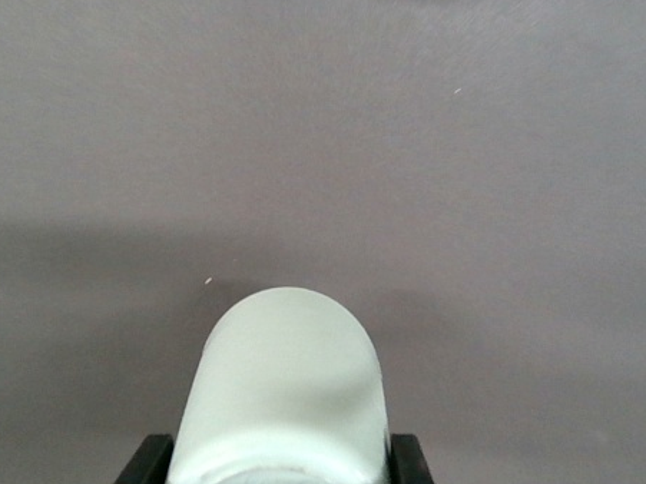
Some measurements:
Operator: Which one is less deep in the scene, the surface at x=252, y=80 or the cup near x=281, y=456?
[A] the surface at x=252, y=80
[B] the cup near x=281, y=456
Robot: B
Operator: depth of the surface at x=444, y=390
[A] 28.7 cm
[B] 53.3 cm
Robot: A
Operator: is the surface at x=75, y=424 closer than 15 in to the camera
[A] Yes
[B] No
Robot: A
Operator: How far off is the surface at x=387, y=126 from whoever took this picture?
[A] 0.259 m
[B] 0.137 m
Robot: A
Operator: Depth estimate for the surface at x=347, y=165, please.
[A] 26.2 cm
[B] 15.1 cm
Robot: A
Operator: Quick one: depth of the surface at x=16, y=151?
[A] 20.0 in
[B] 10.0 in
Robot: B
